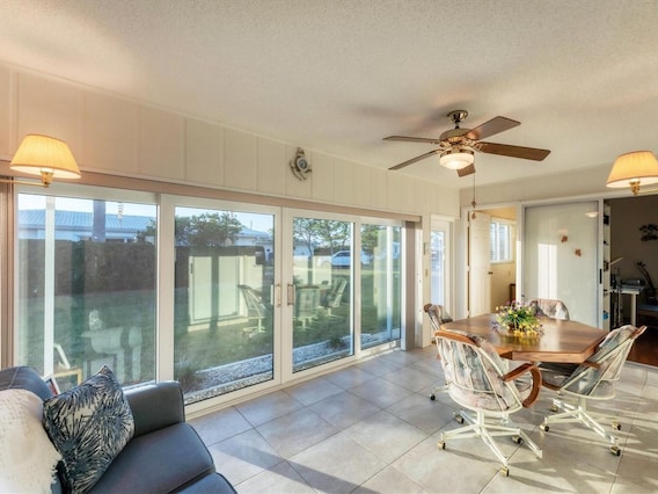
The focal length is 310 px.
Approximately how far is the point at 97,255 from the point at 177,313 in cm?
76

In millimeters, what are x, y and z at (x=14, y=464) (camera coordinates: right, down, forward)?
(-1100, 763, 1151)

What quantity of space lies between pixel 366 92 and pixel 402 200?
7.83 feet

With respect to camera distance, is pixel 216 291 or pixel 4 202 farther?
pixel 216 291

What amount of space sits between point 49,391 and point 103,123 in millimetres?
1790

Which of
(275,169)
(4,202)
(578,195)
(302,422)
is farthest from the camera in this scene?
(578,195)

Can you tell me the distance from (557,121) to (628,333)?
5.84 ft

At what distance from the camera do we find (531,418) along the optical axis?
2603 mm

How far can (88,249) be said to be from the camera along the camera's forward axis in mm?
2473

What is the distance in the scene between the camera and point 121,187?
2.45m

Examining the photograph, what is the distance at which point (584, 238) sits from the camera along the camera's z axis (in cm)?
412

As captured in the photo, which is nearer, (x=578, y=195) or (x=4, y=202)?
(x=4, y=202)

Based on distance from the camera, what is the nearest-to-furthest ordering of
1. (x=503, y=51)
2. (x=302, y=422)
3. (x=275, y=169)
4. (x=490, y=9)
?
(x=490, y=9), (x=503, y=51), (x=302, y=422), (x=275, y=169)

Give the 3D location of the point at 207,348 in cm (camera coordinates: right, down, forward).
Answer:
(-114, 96, 300)

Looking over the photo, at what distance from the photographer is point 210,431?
2.58m

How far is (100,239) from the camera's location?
8.25 feet

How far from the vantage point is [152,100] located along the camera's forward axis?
2.46 m

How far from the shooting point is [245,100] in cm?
242

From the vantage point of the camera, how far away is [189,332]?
2889mm

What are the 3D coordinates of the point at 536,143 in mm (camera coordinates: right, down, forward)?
(2161, -1074, 3102)

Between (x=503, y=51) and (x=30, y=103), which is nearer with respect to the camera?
(x=503, y=51)

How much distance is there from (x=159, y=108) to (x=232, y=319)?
196 cm

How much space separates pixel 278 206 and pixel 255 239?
421 mm
